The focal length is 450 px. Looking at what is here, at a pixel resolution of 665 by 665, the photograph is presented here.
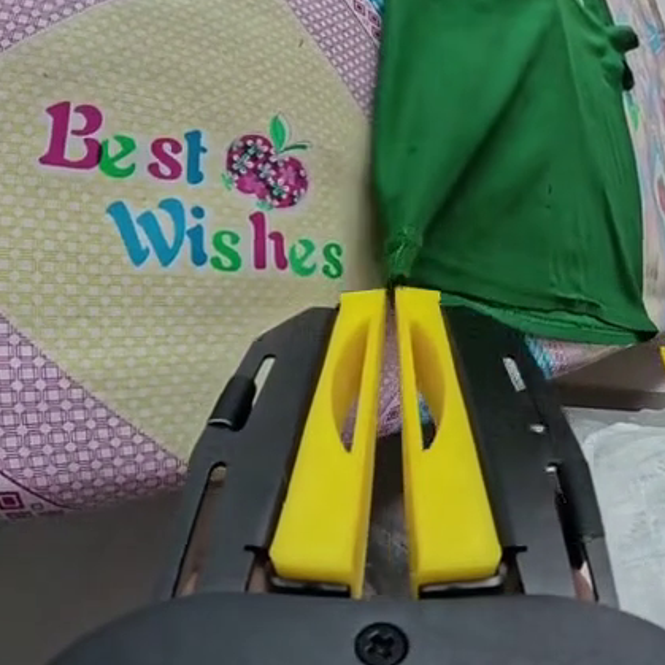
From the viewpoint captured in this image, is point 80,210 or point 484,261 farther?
point 484,261

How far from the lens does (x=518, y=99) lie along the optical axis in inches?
12.84

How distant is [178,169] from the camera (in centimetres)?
16.0

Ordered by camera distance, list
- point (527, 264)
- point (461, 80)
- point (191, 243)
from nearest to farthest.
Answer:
1. point (191, 243)
2. point (461, 80)
3. point (527, 264)

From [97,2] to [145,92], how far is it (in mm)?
44

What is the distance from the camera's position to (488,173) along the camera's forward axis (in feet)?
0.96

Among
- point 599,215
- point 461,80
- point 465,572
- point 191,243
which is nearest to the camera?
point 465,572

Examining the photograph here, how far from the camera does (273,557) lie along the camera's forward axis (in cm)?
6.7

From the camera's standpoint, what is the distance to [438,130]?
0.800 ft

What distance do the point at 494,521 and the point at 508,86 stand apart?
352mm

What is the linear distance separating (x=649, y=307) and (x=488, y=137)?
59.7 cm

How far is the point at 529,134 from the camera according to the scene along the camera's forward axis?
33.7cm

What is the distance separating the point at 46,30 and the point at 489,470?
0.639 ft

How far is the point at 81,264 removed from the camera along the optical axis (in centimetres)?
14.0

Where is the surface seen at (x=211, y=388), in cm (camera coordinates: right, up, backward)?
(-4.6, -2.1, -16.7)

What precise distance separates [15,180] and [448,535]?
0.16 meters

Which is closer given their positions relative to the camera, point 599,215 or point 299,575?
point 299,575

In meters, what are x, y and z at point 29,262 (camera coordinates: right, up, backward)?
(-0.100, 0.021, -0.128)

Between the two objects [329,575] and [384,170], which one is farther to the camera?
[384,170]

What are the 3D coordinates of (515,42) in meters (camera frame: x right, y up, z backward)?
(0.159, 0.264, -0.327)

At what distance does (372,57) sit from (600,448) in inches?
12.50

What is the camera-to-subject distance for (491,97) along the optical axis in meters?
0.29

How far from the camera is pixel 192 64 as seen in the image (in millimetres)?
159
